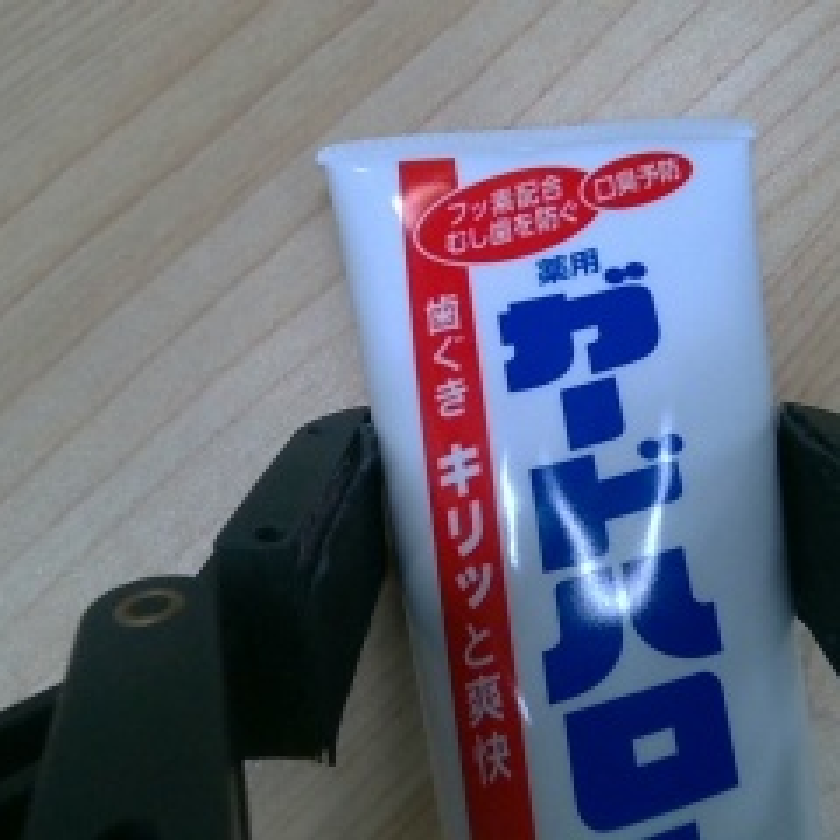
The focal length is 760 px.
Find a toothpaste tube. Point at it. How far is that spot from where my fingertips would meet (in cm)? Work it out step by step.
Where the fingertips would meet: pixel (562, 470), depth ~ 11.4 cm
Toothpaste tube: pixel (551, 243), depth ~ 9.6 cm
Forward = object depth - fingertip depth = 9.6 - 11.4 = -1.8 cm
Right of the fingertips ~ -0.3 cm
Down from the fingertips ~ -3.0 cm
Straight-line distance = sqrt(forward**2 + right**2 + down**2) = sqrt((-1.8)**2 + (-0.3)**2 + (-3.0)**2) = 3.5 cm
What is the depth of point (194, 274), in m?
0.11
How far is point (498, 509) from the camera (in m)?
0.08
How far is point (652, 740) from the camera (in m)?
0.07
